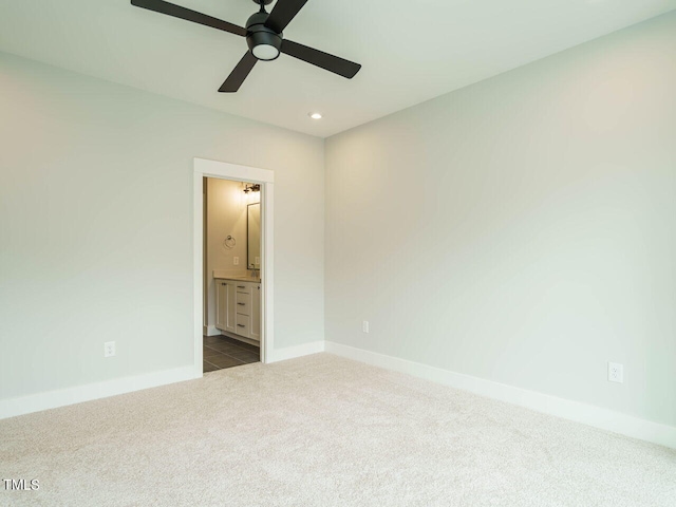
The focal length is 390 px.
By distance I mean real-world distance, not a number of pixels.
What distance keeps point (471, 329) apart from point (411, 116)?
2007 millimetres

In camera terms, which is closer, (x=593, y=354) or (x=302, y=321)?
(x=593, y=354)

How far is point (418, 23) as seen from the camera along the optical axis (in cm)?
236

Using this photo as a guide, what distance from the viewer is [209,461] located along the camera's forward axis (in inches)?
83.3

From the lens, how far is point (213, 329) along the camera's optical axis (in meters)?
5.55

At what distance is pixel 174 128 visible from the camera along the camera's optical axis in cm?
346

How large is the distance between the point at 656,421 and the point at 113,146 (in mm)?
4224

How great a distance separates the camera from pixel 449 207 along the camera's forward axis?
338cm

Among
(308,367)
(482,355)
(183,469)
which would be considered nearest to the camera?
(183,469)

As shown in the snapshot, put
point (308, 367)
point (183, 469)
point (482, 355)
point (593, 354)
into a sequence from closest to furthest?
point (183, 469)
point (593, 354)
point (482, 355)
point (308, 367)

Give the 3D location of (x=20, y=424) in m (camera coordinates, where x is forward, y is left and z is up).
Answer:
(2.57, 2.08, -1.12)

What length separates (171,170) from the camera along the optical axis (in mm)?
3445

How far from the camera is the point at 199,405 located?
292cm

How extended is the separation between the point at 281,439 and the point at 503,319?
1.85 metres

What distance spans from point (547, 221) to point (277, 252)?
2570 millimetres

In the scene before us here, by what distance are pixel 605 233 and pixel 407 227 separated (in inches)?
63.3

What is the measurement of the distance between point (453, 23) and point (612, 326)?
2136mm

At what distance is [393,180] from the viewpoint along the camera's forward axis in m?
3.84

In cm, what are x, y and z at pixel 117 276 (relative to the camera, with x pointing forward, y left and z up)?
(315, 178, -18)

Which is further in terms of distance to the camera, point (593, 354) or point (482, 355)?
point (482, 355)

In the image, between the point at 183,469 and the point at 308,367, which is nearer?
the point at 183,469

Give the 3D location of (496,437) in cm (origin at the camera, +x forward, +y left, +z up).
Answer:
(240, -98, -113)

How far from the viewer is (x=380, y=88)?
10.7 feet
